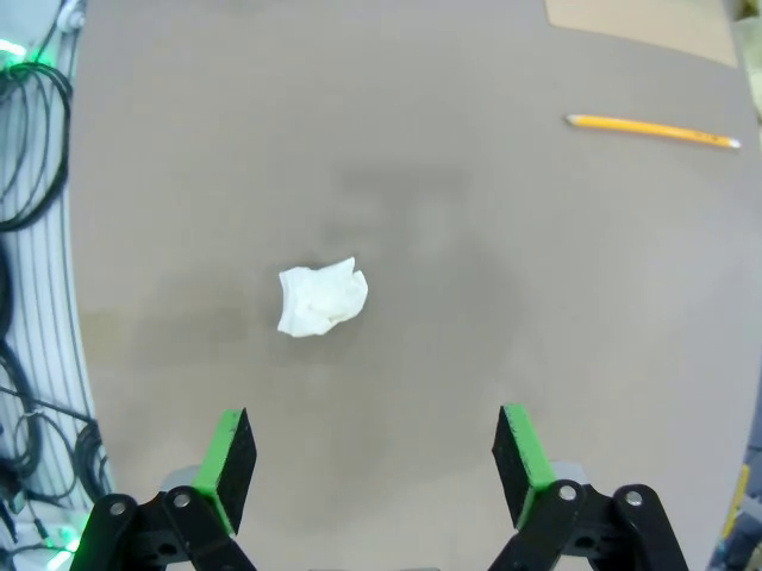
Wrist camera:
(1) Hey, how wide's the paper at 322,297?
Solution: about 1.4 inches
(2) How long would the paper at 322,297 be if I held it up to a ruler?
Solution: about 2.0 inches
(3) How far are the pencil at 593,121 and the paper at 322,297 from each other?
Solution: about 8.8 inches
